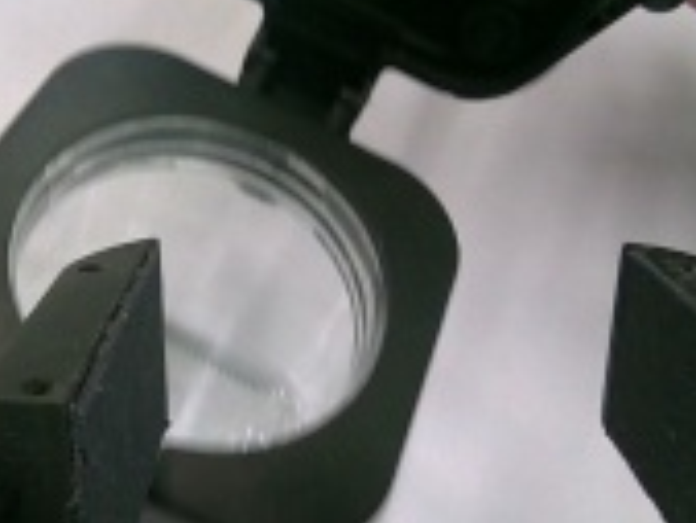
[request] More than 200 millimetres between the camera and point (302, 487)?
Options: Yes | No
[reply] No
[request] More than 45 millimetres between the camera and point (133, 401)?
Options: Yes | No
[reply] Yes
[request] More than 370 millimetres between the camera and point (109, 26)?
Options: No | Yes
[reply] No
